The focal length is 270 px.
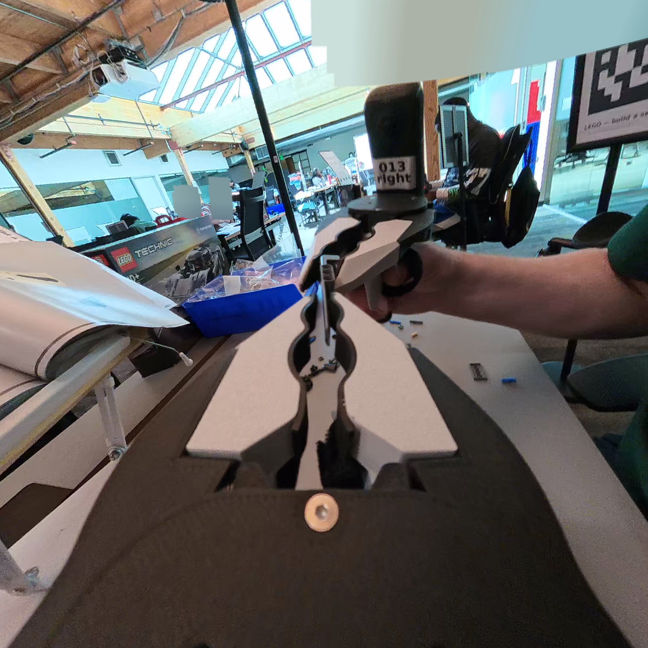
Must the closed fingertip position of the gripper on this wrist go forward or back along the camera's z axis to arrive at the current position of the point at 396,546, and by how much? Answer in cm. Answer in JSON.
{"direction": "back", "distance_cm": 10.7}

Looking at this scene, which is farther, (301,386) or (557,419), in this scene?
(557,419)

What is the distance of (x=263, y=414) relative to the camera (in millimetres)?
72

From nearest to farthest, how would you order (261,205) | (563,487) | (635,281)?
1. (563,487)
2. (635,281)
3. (261,205)

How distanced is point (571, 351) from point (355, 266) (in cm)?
136.0

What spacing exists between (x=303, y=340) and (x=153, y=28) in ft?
18.336

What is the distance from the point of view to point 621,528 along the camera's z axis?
20.5cm

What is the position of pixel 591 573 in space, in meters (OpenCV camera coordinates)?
(0.186, 0.173, 0.189)

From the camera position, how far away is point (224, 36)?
4.702m

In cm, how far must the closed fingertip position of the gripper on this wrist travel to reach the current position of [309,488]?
23.4

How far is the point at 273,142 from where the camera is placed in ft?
4.885

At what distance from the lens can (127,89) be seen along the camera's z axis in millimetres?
3567

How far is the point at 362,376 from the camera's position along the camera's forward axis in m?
0.083

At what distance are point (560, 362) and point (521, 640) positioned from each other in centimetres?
169.0

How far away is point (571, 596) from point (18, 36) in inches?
250.96

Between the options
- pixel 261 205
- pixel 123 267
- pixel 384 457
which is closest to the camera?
pixel 384 457

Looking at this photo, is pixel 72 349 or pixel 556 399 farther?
pixel 556 399

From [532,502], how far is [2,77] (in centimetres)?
659.1

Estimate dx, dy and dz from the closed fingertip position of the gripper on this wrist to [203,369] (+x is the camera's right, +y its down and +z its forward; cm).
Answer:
(-24.7, 10.8, 40.4)

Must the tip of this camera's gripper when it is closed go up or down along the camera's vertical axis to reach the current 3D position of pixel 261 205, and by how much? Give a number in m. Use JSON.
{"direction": "up", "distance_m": 1.138}

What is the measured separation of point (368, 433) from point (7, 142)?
27.130 feet

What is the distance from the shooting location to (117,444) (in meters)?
0.364

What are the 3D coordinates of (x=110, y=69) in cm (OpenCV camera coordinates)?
(-258.8, -308.7, 329.1)

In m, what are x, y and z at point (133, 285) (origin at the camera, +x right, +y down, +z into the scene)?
(-0.302, -0.062, 0.431)

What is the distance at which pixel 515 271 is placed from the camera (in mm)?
303

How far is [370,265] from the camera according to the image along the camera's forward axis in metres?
0.176
